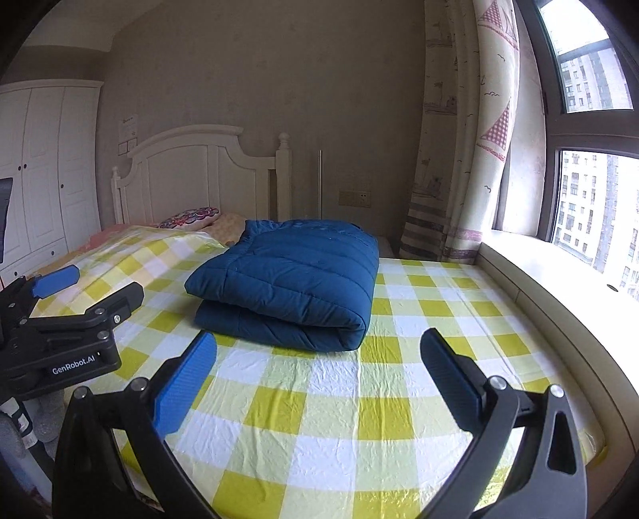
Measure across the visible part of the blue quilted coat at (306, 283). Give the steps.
Real size ≈ 23.5 cm
Endpoints: (198, 267), (373, 293)
Apparent size = √((373 - 198)² + (293 - 267)²) = 177 px
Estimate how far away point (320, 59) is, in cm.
96.5
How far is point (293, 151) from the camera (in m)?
1.18
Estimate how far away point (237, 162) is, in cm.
120.1
